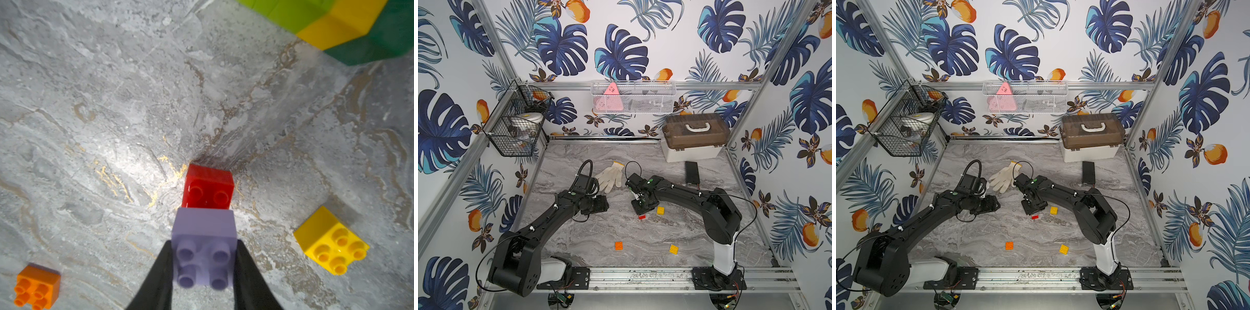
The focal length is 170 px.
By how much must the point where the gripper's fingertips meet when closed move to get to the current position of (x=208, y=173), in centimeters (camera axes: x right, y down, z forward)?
(0.1, -3.7, 1.8)

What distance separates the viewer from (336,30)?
8.1cm

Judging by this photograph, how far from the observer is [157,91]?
0.368 ft

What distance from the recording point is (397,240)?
145mm

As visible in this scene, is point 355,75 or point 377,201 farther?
point 377,201

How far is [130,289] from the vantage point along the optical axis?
0.166 metres

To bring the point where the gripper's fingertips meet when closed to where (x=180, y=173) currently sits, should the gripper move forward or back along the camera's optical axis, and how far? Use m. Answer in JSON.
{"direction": "forward", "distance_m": 0.033}

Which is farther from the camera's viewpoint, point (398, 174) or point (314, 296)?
point (314, 296)

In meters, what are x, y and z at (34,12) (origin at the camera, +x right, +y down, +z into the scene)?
(-0.102, -0.079, 0.099)

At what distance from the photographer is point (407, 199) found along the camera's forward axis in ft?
0.440

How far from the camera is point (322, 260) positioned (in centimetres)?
12.5

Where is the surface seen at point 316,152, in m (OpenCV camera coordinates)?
(0.078, -0.001, 0.124)

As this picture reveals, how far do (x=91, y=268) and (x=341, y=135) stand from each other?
0.230 m

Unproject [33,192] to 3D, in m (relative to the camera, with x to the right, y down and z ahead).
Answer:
(-0.136, 0.028, 0.135)

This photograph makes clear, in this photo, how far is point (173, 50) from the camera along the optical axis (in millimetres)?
105

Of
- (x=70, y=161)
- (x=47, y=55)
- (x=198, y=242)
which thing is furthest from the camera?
(x=70, y=161)

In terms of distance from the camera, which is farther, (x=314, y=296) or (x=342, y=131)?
(x=314, y=296)

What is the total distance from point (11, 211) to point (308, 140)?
0.237 meters

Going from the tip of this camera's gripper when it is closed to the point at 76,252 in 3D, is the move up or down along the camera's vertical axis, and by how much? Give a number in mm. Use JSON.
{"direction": "down", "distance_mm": 32}

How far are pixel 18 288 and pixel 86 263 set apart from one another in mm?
58

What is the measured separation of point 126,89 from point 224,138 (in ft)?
0.233

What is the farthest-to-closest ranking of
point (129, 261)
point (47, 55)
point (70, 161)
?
point (129, 261) → point (70, 161) → point (47, 55)

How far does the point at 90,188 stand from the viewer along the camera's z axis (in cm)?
13.4

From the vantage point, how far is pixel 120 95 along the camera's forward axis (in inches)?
4.46

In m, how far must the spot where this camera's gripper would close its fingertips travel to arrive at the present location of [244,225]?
0.056

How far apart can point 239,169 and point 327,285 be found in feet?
0.449

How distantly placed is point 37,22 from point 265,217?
19.4cm
